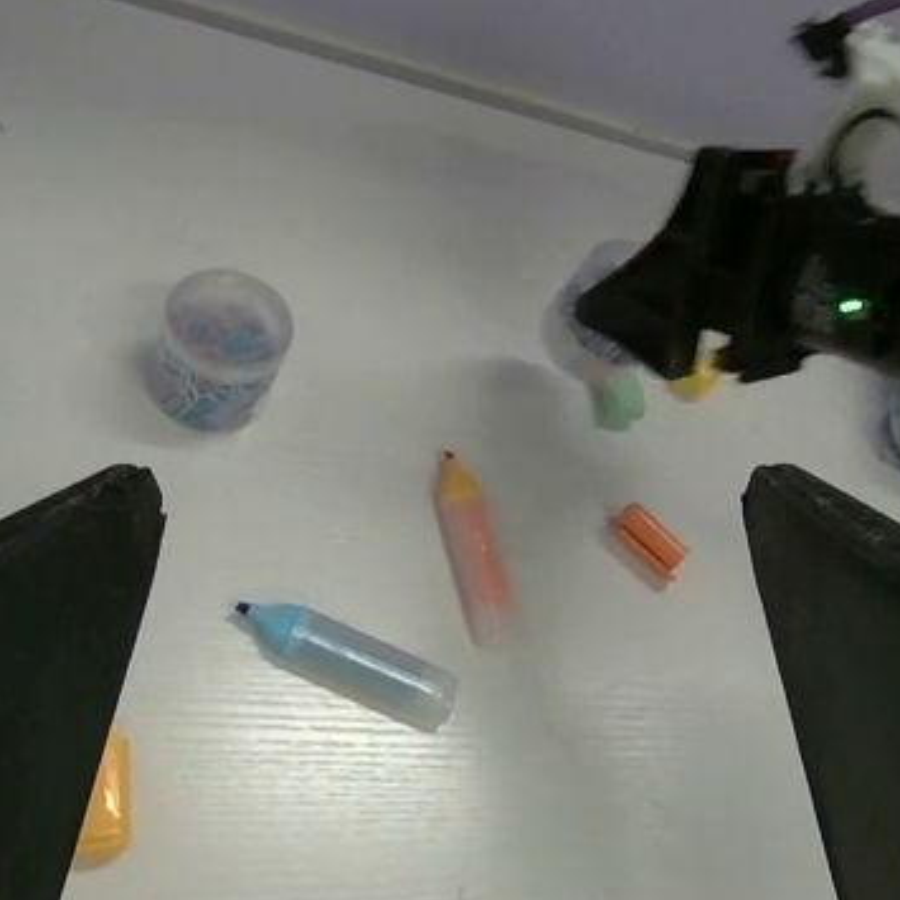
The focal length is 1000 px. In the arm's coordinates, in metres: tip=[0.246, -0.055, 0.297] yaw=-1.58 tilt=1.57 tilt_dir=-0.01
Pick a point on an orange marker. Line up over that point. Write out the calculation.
Orange marker: at (485, 586)
Spot straight below the gripper: (182, 879)
Gap right in the image ≈ 0.113 m
Gap up in the image ≈ 0.133 m
Image right, in the arm's axes = (cos(yaw), sin(yaw)) = (cos(-1.58), sin(-1.58)) = (-0.009, -1.000)
Image up, in the arm's axes = (-sin(yaw), cos(yaw)) = (1.000, -0.009)
Move = gap right × image right + gap up × image up = 0.113 × (-0.009, -1.000) + 0.133 × (1.000, -0.009) = (0.132, -0.114) m
Target = tip + move = (0.246, -0.055) + (0.132, -0.114) = (0.378, -0.169) m
Length of the move = √(0.132² + (-0.114)²) = 0.174 m
Lined up before the move (within 0.02 m)? 0.174 ≥ 0.02, so no
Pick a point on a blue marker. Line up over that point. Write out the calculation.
Blue marker: at (320, 650)
Spot straight below the gripper: (182, 879)
Gap right in the image ≈ 0.038 m
Gap up in the image ≈ 0.089 m
Image right, in the arm's axes = (cos(yaw), sin(yaw)) = (cos(-1.58), sin(-1.58)) = (-0.009, -1.000)
Image up, in the arm's axes = (-sin(yaw), cos(yaw)) = (1.000, -0.009)
Move = gap right × image right + gap up × image up = 0.038 × (-0.009, -1.000) + 0.089 × (1.000, -0.009) = (0.089, -0.039) m
Target = tip + move = (0.246, -0.055) + (0.089, -0.039) = (0.335, -0.094) m
Length of the move = √(0.089² + (-0.039)²) = 0.097 m
Lined up before the move (within 0.02 m)? 0.097 ≥ 0.02, so no
